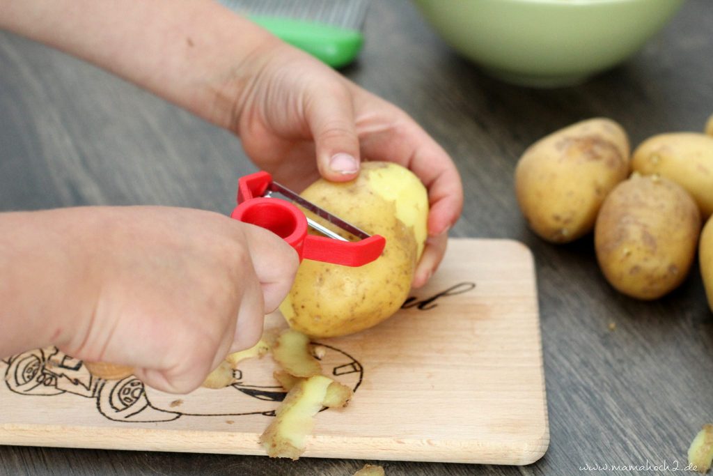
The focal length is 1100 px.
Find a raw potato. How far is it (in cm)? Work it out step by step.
Location: (372, 280)
Edge pixels: (321, 336), (404, 168)
Span in the image = √((404 − 321)² + (336 − 168)²) = 187 px
True span ≈ 8.2 cm
Distance = focal length × true span ÷ span in the image = 1100 × 8.2 ÷ 187 = 48.2 cm
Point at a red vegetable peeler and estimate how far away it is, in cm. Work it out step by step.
Location: (299, 224)
Edge pixels: (237, 190), (374, 259)
Span in the image = √((374 − 237)² + (259 − 190)²) = 153 px
True span ≈ 6.2 cm
Distance = focal length × true span ÷ span in the image = 1100 × 6.2 ÷ 153 = 44.6 cm
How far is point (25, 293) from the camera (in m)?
0.367
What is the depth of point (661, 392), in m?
0.484
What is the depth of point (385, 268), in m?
0.475
